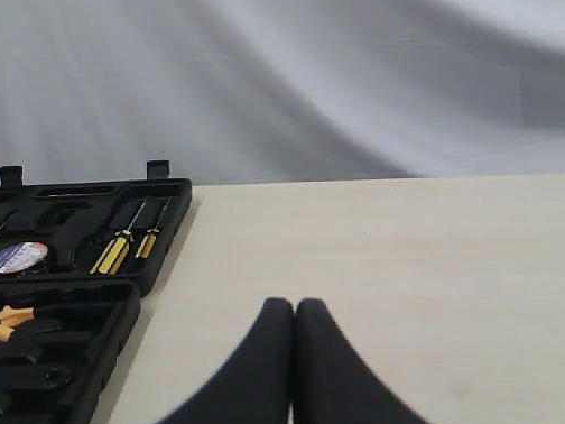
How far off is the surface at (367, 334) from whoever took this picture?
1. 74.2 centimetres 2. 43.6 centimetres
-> 2
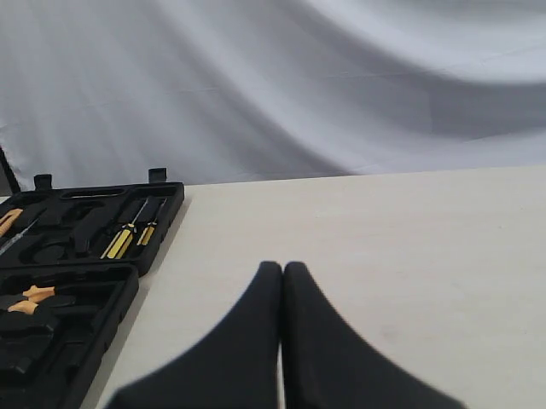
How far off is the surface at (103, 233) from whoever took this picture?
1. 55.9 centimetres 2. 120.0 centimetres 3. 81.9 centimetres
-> 1
